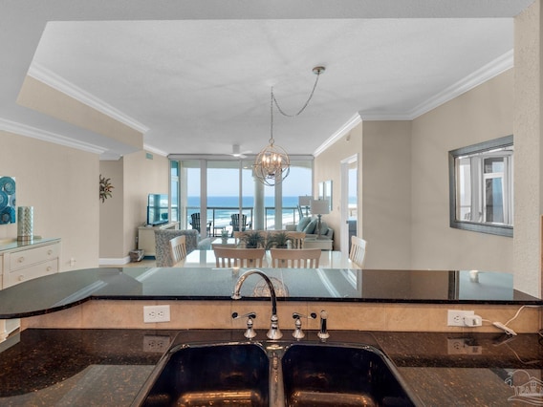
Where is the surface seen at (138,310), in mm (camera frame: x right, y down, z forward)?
(-538, 432, 1123)

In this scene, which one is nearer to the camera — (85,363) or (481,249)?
(85,363)

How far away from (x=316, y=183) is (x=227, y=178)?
2.66 m

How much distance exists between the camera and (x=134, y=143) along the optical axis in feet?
14.7

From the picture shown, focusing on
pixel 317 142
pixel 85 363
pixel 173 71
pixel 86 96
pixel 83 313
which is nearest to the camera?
pixel 85 363

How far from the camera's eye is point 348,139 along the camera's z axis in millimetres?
4772

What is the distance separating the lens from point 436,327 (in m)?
1.16

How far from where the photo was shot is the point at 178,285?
126 centimetres

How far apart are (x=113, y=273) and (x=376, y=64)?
8.75 ft

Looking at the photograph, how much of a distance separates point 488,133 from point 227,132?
3893mm

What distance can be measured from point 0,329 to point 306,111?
4.23 m

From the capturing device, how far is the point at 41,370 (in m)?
0.85

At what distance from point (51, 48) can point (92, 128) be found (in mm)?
1363

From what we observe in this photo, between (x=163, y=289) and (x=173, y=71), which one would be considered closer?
(x=163, y=289)

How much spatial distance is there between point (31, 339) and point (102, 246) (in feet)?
18.1

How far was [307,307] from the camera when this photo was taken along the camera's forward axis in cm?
114

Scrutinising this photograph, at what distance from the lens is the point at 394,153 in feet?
13.2

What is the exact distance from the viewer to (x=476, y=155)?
9.22 feet

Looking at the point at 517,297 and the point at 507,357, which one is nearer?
the point at 507,357

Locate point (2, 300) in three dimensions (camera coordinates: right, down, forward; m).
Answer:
(-1.04, 0.38, 1.06)

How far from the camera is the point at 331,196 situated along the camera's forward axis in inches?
245

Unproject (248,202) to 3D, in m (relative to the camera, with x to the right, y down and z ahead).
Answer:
(-0.72, -0.05, 8.59)

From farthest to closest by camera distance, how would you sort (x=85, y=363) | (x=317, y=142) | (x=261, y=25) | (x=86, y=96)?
1. (x=317, y=142)
2. (x=86, y=96)
3. (x=261, y=25)
4. (x=85, y=363)
